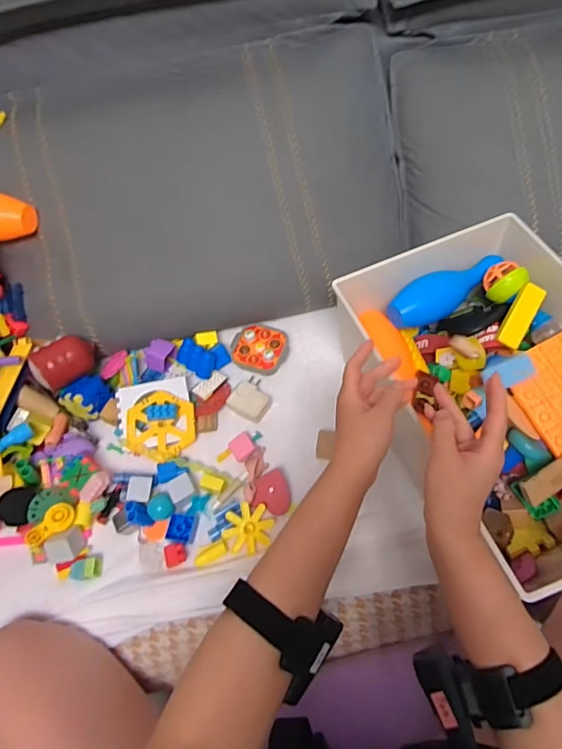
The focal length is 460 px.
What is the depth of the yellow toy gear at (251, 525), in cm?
57.9
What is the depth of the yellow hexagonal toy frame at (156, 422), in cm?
64.9
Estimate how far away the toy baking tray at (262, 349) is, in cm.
72.4
